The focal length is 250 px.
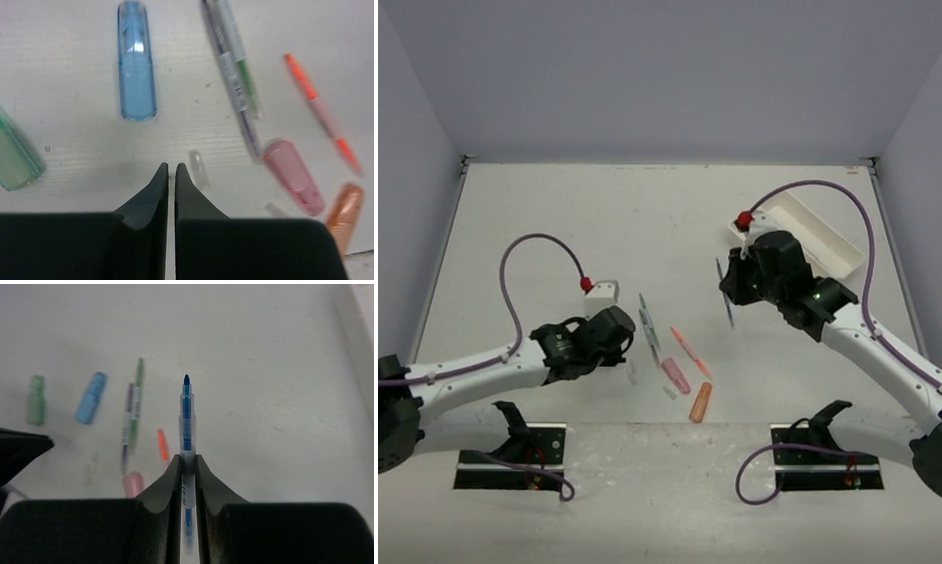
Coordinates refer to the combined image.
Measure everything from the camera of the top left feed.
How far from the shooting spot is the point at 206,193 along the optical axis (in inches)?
8.82

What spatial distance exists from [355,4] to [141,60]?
195mm

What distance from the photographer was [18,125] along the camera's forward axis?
185mm

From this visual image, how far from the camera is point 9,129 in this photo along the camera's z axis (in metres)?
0.18

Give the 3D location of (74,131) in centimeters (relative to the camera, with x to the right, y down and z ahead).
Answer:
(-8.6, -0.7, 19.4)

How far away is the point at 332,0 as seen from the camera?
0.710ft

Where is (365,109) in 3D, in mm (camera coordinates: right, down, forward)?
(171, -29, 242)

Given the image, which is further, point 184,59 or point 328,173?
point 328,173

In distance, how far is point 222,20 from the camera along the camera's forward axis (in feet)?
0.65

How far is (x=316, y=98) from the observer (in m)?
0.23

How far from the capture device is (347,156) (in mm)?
246

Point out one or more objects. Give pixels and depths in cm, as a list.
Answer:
- dark pen (230,74): 20.5 cm
- green pen (237,48): 20.2 cm
- green cap (5,139): 17.5 cm
- orange-pink pen (321,113): 23.3 cm
- pink cap (293,176): 23.1 cm
- orange cap (344,210): 24.9 cm

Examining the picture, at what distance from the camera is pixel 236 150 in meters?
0.22

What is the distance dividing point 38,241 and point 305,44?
24.2cm

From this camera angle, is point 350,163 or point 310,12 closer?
point 310,12

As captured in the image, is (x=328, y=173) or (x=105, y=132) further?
(x=328, y=173)

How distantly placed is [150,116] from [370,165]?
0.738 feet

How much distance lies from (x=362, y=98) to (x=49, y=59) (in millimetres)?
272
